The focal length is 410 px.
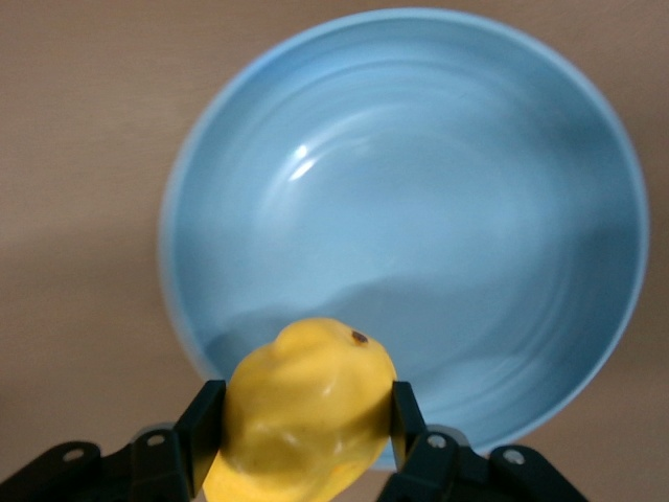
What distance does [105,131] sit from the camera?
0.614 feet

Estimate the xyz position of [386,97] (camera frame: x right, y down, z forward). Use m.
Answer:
(0.020, -0.065, 0.168)

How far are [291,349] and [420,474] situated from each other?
0.063 metres

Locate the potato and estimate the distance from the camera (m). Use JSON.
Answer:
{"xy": [303, 413], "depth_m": 0.129}

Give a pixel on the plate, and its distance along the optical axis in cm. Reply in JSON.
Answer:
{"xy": [439, 209], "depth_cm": 18.2}

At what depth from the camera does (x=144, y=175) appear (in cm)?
19.2

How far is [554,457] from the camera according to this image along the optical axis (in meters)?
0.221

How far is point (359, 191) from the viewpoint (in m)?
0.182

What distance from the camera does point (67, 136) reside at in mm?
189

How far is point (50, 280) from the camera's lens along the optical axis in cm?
21.1

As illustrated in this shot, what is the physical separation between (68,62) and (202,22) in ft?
0.212

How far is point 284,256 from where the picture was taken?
19.1cm

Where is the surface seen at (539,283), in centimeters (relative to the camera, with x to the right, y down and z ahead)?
(9.3, 1.4, 18.5)

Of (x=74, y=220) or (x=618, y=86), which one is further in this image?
(x=74, y=220)

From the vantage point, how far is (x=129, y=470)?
0.107 m

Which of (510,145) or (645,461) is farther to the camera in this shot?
(645,461)

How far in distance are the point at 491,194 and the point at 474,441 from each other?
0.119 m

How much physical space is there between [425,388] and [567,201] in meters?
0.109

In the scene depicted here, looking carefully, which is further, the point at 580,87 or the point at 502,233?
the point at 502,233
